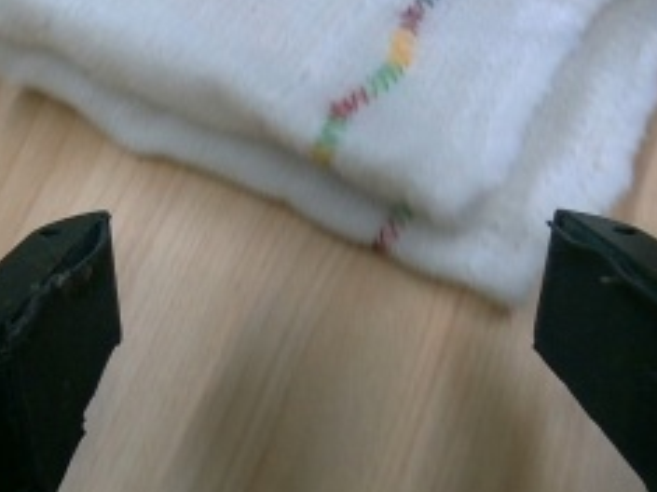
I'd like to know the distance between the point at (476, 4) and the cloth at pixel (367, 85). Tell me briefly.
0.031 m or so.

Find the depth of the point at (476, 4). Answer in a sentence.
That's 0.128 m.

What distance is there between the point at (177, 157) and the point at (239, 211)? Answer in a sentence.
My estimate is 0.020 m.

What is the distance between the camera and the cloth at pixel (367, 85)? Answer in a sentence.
I'd estimate 0.118 m.

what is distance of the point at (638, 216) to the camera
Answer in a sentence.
I'd say 0.130 m.

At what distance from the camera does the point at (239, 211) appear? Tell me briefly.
Around 0.136 m.

